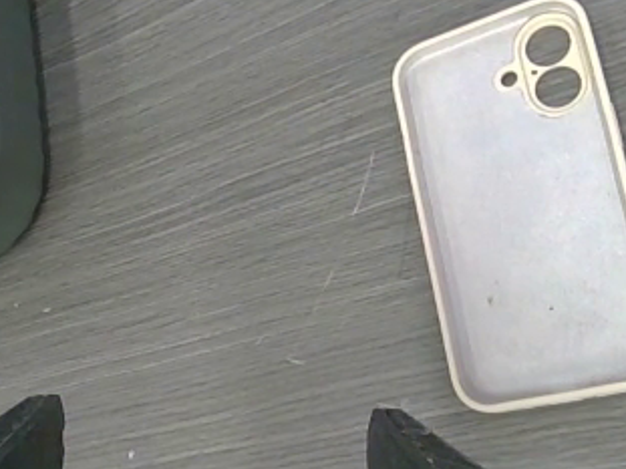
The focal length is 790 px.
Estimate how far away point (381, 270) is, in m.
0.328
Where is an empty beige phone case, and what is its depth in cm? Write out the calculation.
Location: (530, 208)
Edge pixels: (482, 18), (570, 401)
Size in pixels = √((570 − 482)² + (401 − 18)²) = 393 px
Physical size ≈ 15.5 cm
Depth = focal length × physical size / size in pixels = 790 × 15.5 / 393 = 31.2 cm
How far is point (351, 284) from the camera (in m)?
0.334
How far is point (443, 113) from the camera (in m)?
0.319
